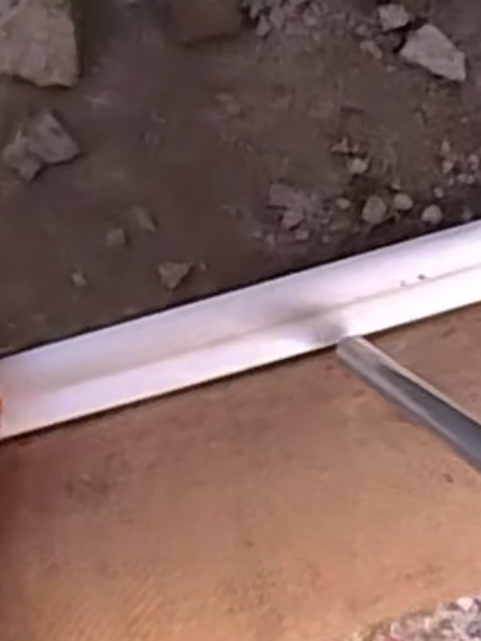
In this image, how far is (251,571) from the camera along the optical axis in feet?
2.049

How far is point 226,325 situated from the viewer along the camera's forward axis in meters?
0.658

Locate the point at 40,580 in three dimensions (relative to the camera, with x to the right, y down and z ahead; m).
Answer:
(-0.110, 0.143, 0.624)

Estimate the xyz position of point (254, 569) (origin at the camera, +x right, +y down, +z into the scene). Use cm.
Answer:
(0.8, 13.8, 62.5)

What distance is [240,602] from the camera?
24.90 inches

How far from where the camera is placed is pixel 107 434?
65.4 centimetres

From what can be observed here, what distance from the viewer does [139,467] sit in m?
0.640

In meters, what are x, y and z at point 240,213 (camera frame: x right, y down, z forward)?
(0.000, -0.065, 0.660)

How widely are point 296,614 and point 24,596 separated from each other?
0.504ft

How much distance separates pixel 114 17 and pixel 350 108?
0.163 m

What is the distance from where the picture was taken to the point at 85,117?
67.3 centimetres

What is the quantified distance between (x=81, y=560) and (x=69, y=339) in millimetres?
126

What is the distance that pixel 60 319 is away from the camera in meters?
0.651

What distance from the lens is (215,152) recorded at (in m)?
0.665

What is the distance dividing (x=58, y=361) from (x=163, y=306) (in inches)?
2.71

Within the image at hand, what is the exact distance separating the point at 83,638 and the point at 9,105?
0.323m

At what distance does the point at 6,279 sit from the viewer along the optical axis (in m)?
0.660

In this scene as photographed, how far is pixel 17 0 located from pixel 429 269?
0.296m
